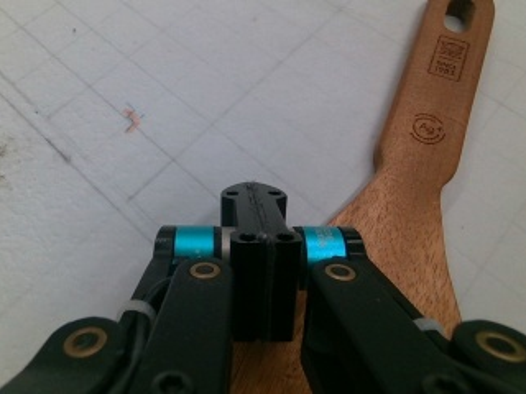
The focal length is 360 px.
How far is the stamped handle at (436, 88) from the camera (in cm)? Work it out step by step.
Actual span ≈ 2.5 cm
Edges: (403, 77), (472, 100)
Apparent span = √((472 − 403)² + (100 − 77)²) = 73 px
Distance = focal length × actual span ÷ apparent span = 360 × 2.5 ÷ 73 = 12.3 cm
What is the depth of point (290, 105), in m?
0.133
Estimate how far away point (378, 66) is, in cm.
13.9
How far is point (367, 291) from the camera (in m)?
0.062
